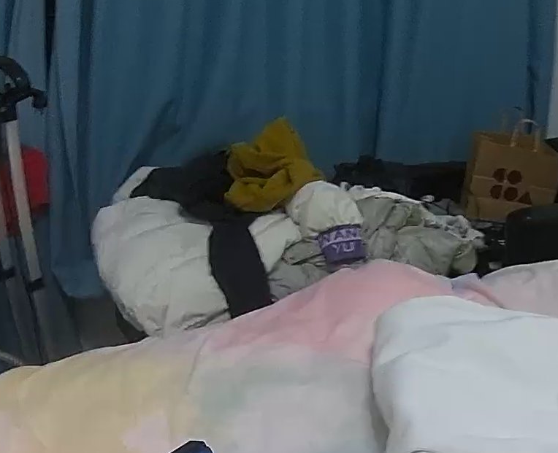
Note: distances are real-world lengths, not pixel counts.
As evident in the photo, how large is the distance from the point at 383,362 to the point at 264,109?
1273 millimetres

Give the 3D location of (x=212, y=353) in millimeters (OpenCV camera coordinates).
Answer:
(-80, 145, 621)

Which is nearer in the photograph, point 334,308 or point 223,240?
point 334,308

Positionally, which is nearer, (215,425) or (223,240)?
(215,425)

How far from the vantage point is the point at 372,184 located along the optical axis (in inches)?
56.44

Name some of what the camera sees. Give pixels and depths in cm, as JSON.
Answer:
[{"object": "pastel duvet", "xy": [109, 415], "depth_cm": 52.3}, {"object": "garment steamer stand", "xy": [2, 217], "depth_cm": 136.4}, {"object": "brown paper bag", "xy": [510, 171], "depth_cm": 165.5}]

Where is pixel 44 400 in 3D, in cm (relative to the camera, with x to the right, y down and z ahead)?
(-27.0, 17.9, 54.7)

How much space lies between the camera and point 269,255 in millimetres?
1176

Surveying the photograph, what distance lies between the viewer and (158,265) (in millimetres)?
1139

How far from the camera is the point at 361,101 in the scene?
174.1 cm

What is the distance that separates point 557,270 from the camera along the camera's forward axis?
0.762 m

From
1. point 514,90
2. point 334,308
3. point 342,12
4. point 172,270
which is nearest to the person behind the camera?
point 334,308

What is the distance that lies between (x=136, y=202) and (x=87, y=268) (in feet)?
0.931

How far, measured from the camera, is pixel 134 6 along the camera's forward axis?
56.49 inches

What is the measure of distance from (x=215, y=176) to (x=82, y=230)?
0.470 m

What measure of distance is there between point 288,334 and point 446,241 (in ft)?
2.474

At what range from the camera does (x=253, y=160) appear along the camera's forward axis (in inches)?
52.84

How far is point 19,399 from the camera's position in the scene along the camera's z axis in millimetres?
548
